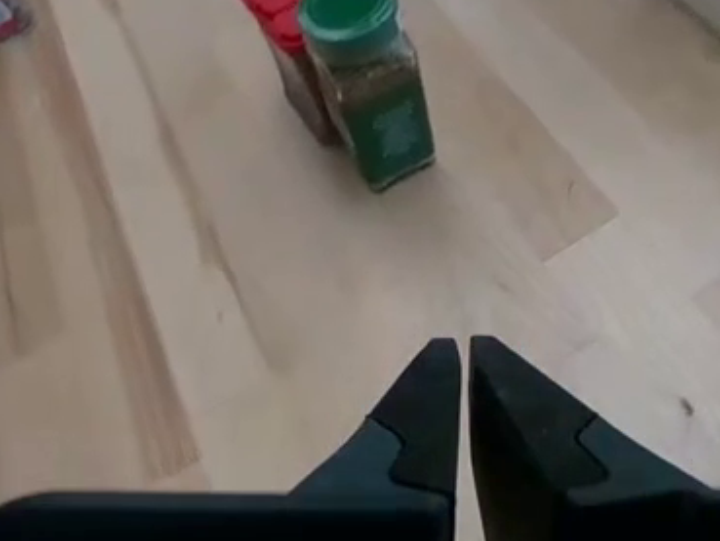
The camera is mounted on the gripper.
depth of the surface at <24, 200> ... 40cm
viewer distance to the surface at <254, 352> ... 32cm
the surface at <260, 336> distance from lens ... 32cm
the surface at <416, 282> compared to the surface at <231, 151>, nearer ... the surface at <416, 282>
